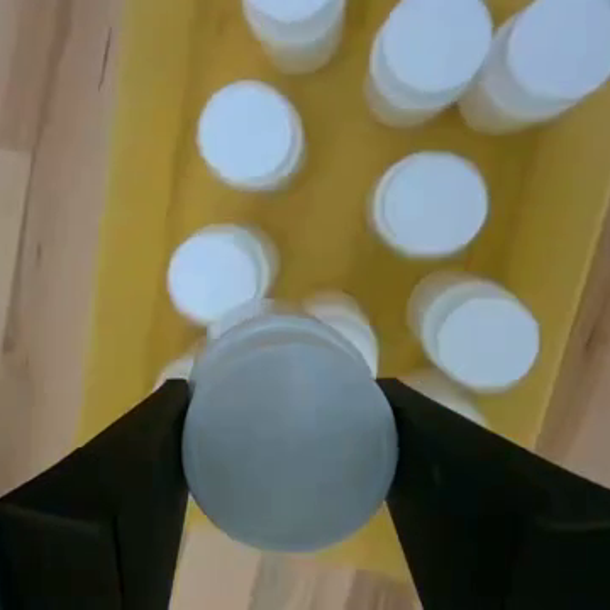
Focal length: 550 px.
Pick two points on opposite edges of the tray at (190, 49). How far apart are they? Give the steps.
Physical span: about 18.2 cm
Opposite edges: (106, 217), (601, 222)
Span in the image = sqrt((601 - 106)^2 + (222 - 217)^2) = 495 px
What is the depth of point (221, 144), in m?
0.20
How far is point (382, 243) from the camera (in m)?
0.27
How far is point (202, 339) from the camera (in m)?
0.29
